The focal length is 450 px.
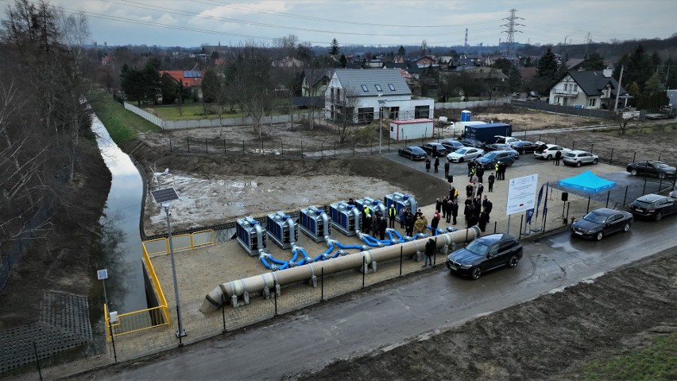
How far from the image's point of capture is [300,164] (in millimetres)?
37844

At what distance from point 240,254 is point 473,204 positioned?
1178 centimetres

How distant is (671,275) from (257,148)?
112 feet

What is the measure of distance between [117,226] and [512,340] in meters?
25.0

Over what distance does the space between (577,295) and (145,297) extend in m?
17.5

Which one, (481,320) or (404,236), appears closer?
(481,320)

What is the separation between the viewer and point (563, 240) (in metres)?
21.3

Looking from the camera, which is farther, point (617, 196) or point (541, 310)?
point (617, 196)

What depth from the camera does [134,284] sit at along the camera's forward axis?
2139cm

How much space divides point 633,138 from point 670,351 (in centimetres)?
4341

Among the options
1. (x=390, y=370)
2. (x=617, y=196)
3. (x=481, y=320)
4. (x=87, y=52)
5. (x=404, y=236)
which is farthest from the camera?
(x=87, y=52)

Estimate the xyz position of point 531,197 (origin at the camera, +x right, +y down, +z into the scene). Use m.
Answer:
(9.21, 0.34, 21.41)

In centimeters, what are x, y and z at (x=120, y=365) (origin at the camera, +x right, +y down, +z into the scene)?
(-628, 504, 1296)

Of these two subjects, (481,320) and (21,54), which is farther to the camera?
(21,54)

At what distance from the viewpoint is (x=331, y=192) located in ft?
105

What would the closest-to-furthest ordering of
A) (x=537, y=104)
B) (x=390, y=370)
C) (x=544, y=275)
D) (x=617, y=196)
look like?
(x=390, y=370), (x=544, y=275), (x=617, y=196), (x=537, y=104)

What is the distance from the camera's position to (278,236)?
71.6 ft

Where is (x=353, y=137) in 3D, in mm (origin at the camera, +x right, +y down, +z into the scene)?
(1584, -5443, 46000)

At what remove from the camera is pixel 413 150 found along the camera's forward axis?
37750 millimetres

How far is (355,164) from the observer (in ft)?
123

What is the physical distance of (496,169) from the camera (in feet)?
104

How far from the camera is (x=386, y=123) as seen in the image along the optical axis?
51.5m

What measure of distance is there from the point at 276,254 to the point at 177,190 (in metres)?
15.3
